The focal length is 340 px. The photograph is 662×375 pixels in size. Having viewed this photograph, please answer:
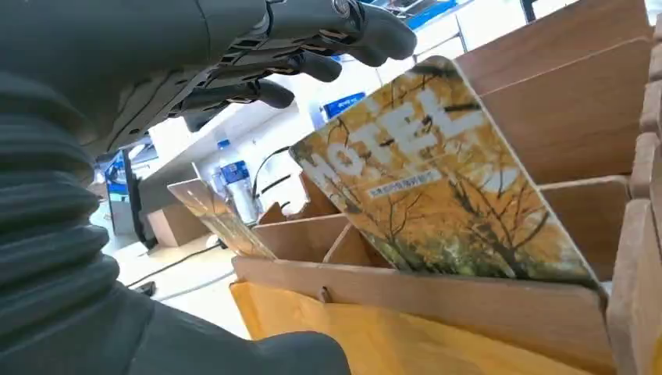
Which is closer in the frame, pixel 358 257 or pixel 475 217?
pixel 475 217

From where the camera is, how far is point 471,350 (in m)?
0.092

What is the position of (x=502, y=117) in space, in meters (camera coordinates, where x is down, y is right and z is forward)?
(-0.037, 0.079, 0.161)

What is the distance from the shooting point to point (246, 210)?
33.13 inches

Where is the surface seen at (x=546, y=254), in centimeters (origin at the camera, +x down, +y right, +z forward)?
(1.3, 4.4, 7.1)

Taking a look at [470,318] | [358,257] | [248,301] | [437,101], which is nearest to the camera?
[437,101]

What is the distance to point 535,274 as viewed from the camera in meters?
0.075

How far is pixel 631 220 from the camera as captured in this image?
2.80 inches

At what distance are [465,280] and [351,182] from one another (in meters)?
0.039

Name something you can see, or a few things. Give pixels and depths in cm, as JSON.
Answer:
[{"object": "card", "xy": [437, 188], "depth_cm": 7.5}]

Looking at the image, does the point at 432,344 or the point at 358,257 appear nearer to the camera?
the point at 432,344

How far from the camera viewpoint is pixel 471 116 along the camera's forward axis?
6.0 cm

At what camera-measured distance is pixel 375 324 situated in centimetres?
12.1

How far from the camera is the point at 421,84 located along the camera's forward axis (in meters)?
0.061

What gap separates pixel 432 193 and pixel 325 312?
3.47 inches

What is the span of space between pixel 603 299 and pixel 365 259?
94 mm

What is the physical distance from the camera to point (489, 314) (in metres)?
0.084
